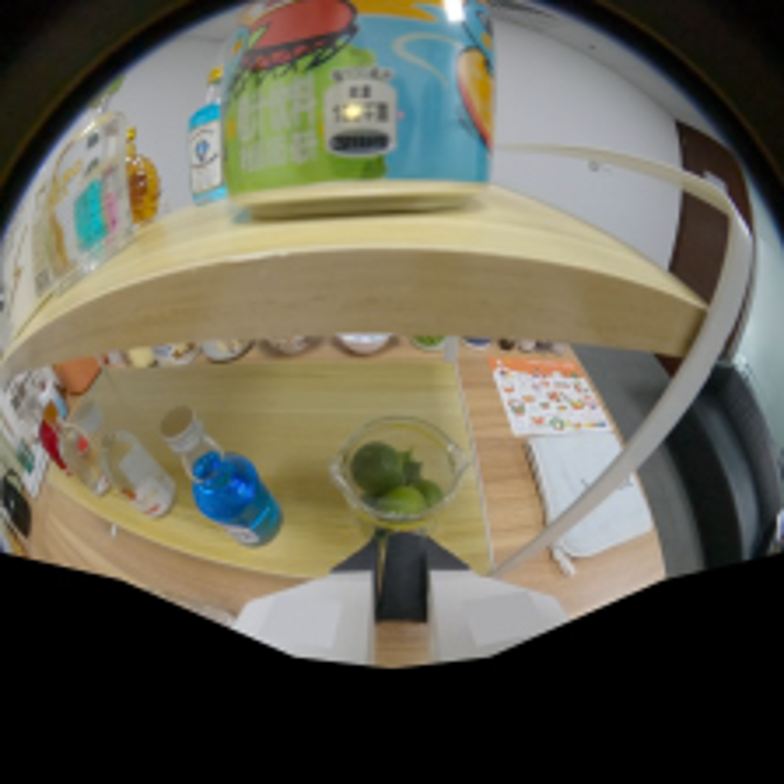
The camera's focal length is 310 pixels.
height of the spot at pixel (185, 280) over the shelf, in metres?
0.167 m

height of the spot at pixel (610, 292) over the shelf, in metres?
0.167 m

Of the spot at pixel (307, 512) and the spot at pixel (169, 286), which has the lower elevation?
the spot at pixel (307, 512)

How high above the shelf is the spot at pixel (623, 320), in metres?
0.163 m

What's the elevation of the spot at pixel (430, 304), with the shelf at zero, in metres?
0.162 m

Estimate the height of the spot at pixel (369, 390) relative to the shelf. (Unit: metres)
0.000 m

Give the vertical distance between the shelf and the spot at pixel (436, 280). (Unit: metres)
0.165 m

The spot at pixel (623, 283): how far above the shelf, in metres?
0.168 m

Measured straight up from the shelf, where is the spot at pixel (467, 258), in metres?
0.168 m

